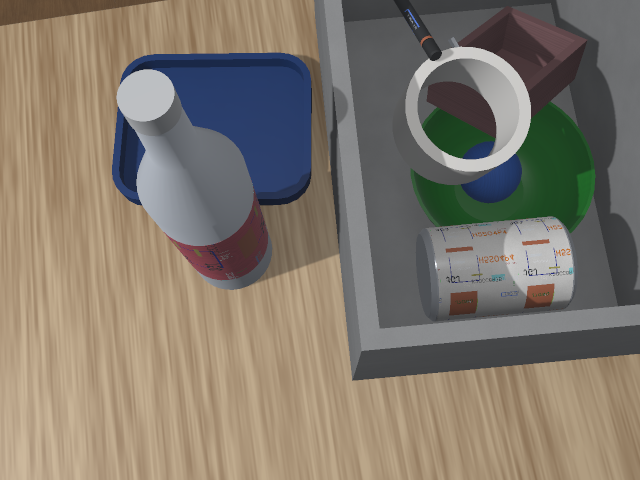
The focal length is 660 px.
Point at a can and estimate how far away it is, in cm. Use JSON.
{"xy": [495, 268], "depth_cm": 48.8}
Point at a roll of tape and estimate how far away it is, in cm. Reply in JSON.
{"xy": [493, 90], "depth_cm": 51.4}
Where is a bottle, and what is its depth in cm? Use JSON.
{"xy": [195, 185], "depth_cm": 41.1}
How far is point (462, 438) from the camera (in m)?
0.577
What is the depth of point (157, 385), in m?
0.596
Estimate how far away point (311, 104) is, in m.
0.663
